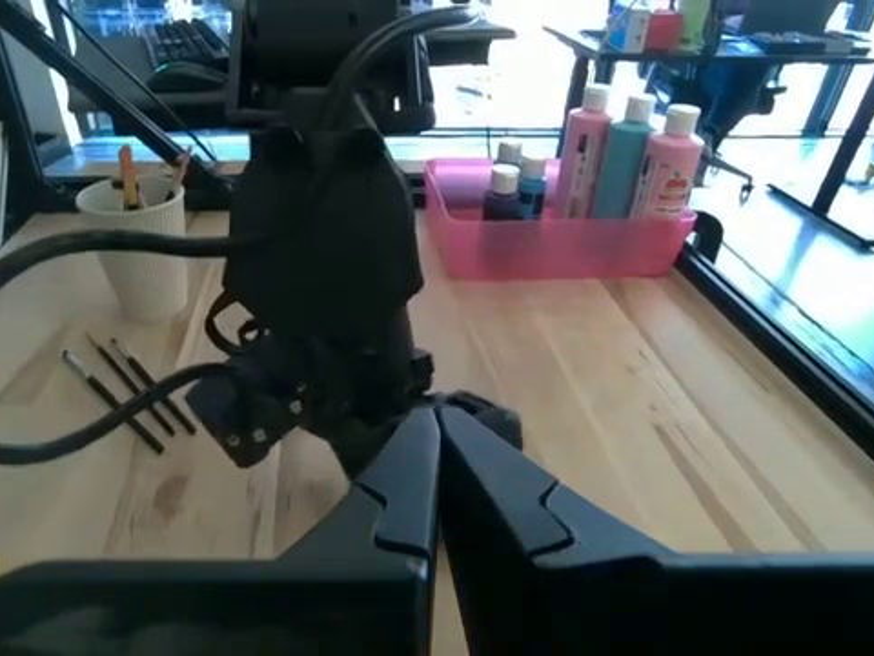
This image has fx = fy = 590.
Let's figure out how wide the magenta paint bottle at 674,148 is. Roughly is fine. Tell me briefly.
About 5 cm, judging by the image.
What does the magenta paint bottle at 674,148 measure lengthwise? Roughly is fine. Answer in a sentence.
That's around 10 cm.
